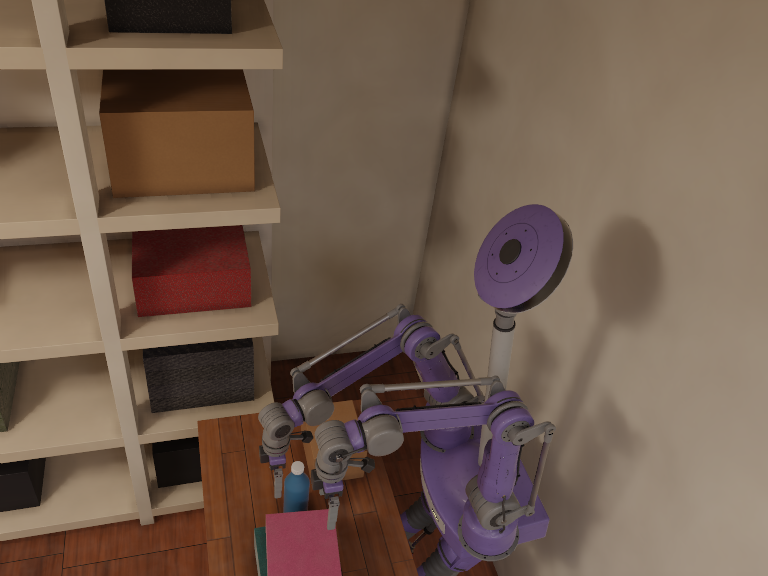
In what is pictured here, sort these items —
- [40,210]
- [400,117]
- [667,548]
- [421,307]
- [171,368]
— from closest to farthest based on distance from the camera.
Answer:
[667,548]
[40,210]
[171,368]
[400,117]
[421,307]

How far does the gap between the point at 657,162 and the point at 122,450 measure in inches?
91.30

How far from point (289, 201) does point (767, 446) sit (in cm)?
201.5

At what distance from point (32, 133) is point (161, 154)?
548 millimetres

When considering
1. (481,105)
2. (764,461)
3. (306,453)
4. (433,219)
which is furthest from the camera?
(433,219)

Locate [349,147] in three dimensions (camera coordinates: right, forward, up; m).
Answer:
(-0.138, 2.789, 0.563)

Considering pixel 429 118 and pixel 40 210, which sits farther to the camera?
pixel 429 118

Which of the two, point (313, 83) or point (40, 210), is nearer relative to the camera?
point (40, 210)

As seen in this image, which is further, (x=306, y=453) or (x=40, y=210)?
(x=306, y=453)

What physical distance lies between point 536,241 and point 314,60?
140.7 cm

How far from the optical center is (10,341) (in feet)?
6.673

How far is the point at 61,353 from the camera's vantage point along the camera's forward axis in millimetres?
2065

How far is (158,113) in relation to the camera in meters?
1.763

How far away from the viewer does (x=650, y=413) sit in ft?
5.603

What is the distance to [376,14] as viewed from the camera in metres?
2.468

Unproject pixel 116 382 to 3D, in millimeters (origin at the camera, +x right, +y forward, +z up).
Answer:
(-845, 2197, -298)

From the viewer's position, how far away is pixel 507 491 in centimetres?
171.7

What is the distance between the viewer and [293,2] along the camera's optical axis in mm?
2368

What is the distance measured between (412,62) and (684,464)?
172.0 cm

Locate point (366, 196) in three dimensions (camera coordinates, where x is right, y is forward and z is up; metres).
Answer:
(-0.075, 2.965, 0.390)

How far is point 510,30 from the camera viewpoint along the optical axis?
224.1 cm

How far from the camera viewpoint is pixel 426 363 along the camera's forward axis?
1835mm

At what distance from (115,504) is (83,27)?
1.809 meters
